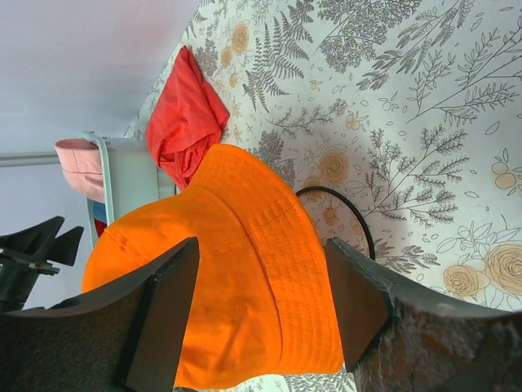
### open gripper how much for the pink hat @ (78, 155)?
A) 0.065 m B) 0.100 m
A

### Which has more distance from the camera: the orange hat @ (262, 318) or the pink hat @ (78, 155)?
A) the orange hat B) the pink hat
B

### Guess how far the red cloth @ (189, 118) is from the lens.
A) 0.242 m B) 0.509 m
B

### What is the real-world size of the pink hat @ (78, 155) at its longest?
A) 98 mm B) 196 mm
A

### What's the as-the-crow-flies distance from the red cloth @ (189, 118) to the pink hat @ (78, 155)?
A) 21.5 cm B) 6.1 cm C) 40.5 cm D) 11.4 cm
A

